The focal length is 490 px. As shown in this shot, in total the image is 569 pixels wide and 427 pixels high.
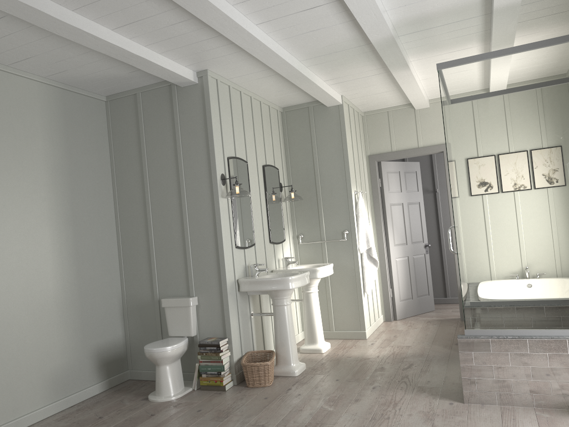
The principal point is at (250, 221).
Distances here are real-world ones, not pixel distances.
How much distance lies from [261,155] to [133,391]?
2.67 metres

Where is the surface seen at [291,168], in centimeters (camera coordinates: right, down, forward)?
(50, -63, 591)

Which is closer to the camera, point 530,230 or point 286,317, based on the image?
point 530,230

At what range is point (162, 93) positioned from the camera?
4.57 m

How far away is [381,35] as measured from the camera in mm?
3690

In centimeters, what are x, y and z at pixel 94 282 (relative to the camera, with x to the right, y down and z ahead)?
(-142, 56, 448)

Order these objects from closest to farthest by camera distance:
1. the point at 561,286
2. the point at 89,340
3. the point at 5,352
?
the point at 561,286, the point at 5,352, the point at 89,340

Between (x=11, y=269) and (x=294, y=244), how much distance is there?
3190 millimetres

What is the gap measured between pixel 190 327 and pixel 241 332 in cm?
46

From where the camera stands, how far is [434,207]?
24.3 feet

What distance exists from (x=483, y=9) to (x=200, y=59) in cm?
220

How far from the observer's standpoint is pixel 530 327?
3225mm

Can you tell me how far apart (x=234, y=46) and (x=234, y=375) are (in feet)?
9.00

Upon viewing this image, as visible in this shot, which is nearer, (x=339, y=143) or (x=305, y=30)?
(x=305, y=30)

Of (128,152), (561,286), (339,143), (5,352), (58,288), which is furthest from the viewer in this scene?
(339,143)

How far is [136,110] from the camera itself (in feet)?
15.4

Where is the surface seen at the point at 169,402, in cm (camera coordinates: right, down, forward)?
(-65, 147, 396)

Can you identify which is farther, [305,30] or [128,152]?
[128,152]

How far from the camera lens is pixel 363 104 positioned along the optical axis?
20.1ft

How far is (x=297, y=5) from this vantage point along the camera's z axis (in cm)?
328

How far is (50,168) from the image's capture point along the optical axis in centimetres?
416

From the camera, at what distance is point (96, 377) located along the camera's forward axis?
4402 mm

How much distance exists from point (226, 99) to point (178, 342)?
227cm
